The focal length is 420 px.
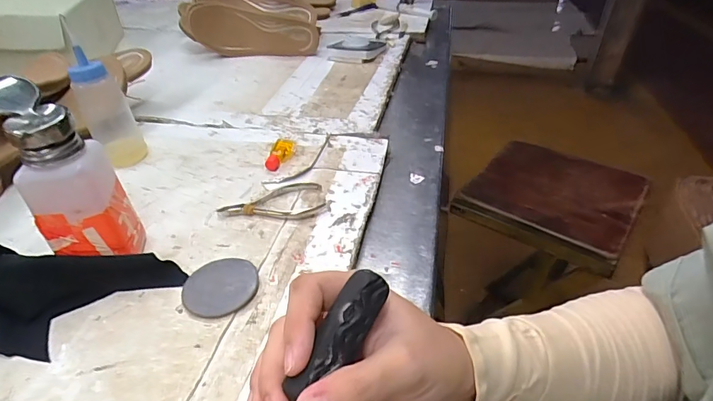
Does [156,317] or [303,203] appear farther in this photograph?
[303,203]

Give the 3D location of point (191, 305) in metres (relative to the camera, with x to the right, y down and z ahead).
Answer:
(-0.125, 0.079, 0.313)

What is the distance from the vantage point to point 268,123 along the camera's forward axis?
0.551 metres

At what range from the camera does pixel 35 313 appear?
0.303 meters

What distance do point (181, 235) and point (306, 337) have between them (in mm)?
239

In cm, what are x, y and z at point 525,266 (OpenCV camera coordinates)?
(48.3, 18.8, 123.0)

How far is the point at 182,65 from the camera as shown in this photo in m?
0.742

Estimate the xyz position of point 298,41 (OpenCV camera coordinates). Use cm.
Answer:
(-10.5, -28.4, 73.4)

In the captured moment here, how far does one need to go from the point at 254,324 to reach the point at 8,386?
0.160m

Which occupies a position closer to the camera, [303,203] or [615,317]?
[615,317]

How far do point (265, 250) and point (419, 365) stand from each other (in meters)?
0.198

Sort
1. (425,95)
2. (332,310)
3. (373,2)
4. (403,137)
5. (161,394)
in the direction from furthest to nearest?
(373,2)
(425,95)
(403,137)
(161,394)
(332,310)

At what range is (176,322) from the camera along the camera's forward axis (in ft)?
1.001

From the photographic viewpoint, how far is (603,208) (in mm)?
820

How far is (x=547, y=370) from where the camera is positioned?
26.0cm

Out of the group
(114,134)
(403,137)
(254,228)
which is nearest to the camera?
(254,228)

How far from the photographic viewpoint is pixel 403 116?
0.602 metres

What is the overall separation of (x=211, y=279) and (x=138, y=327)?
0.060m

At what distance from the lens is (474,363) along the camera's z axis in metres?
0.237

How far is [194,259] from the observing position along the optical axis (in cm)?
35.5

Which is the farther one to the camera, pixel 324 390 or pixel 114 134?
pixel 114 134

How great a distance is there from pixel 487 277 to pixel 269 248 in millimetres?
1114

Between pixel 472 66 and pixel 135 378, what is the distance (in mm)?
2819
